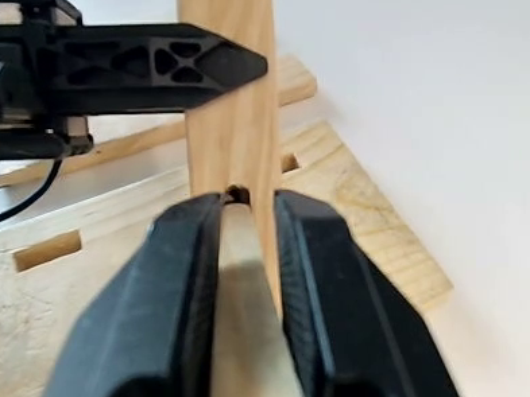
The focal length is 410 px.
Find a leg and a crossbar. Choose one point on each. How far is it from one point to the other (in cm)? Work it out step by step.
Leg: at (228, 24), depth ≈ 14.9 cm
Crossbar: at (248, 388), depth ≈ 7.0 cm
Offset in the image plane ≈ 9.4 cm
Depth offset = 14.9 - 7.0 = 7.9 cm
Total distance = sqrt(offset in the image plane^2 + depth offset^2) = sqrt(9.4^2 + 7.9^2) = 12.3 cm
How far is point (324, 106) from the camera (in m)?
0.312
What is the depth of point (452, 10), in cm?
37.7
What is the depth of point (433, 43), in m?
0.351
